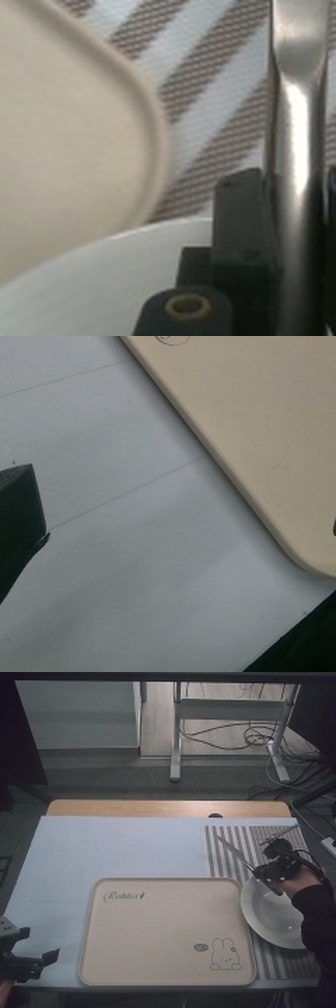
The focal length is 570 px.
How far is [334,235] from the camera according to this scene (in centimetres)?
9.2

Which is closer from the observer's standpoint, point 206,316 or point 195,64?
point 206,316

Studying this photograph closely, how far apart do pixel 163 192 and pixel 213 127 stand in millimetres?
24

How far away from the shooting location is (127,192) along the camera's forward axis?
0.537 ft

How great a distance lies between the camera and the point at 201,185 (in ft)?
0.533

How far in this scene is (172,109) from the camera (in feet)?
0.556

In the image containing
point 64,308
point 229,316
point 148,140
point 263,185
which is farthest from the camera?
point 148,140

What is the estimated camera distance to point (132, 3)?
18.0 cm

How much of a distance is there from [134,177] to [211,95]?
0.107 ft

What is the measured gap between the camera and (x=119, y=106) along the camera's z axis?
169 millimetres

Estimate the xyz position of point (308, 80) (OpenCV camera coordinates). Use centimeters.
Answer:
(2.8, -1.7, 11.0)

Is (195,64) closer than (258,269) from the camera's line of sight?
No

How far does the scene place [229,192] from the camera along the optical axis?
0.097 m

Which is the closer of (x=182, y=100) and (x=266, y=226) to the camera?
(x=266, y=226)

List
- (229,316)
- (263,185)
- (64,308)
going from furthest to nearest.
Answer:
(64,308), (263,185), (229,316)

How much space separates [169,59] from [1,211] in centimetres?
6.5

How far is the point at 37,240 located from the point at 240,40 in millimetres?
83

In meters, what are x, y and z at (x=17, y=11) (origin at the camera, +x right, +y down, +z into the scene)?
(-0.045, -0.047, 0.182)

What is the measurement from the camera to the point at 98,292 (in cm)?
12.8

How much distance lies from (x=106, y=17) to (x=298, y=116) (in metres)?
0.091

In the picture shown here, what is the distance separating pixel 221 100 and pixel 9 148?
6.3 centimetres

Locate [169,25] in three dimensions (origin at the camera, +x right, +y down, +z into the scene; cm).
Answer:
(0.1, -4.3, 17.6)

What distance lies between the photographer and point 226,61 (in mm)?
170
